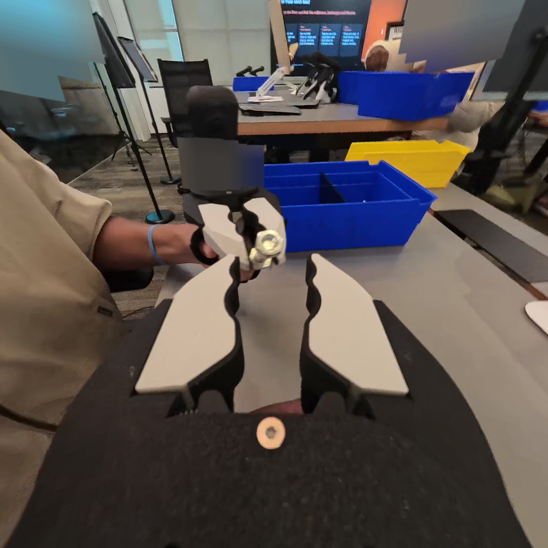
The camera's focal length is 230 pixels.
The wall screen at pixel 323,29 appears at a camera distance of 282.4cm.
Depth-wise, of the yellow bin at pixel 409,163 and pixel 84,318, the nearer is pixel 84,318.
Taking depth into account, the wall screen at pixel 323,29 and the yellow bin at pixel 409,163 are 351.1cm apart.
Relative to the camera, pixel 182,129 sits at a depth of 215.3cm.
